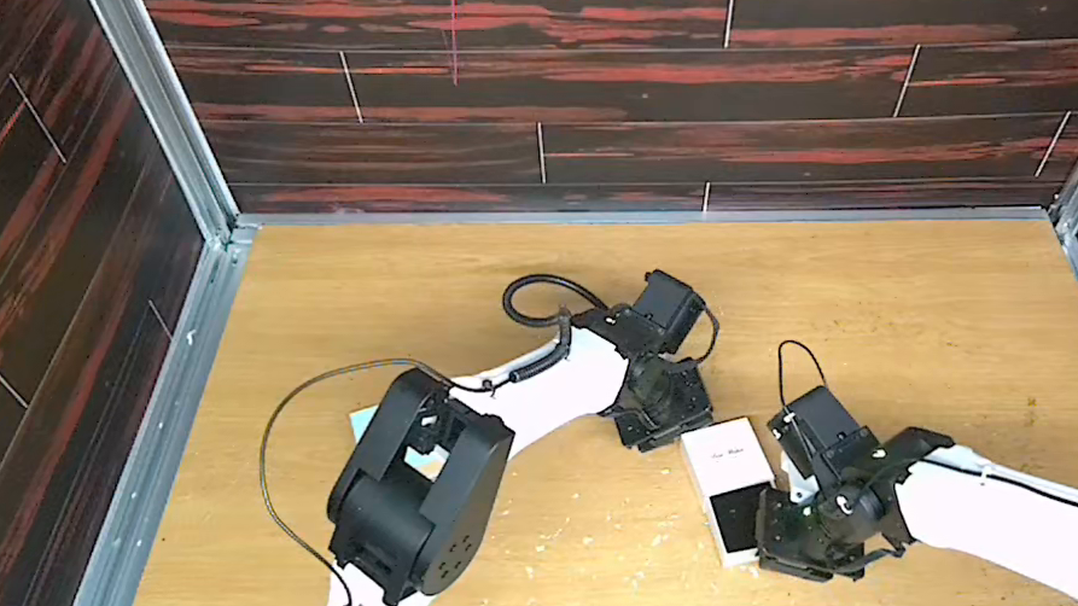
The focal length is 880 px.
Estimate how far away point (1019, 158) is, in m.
1.180
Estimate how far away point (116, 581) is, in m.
0.938
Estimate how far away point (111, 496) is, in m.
1.009
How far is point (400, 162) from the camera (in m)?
1.171
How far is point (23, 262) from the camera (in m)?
0.856
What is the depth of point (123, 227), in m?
1.025
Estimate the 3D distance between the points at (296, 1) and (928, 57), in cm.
73.2
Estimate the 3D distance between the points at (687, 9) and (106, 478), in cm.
84.7
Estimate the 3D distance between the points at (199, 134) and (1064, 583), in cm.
107.5
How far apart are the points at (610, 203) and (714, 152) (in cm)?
17.2
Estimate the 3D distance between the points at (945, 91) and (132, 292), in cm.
100.4
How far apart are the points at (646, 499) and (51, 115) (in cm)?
72.8
